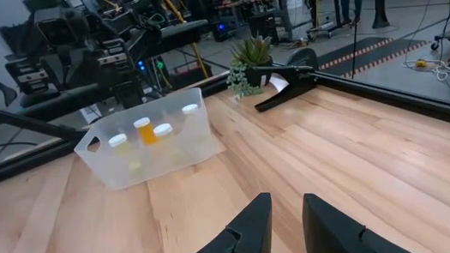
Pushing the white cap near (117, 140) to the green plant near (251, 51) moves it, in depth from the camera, farther
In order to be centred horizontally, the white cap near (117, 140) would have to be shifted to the right.
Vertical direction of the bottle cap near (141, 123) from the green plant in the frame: down
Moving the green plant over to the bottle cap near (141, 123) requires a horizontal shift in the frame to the left.
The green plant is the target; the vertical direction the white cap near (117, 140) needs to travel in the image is up.
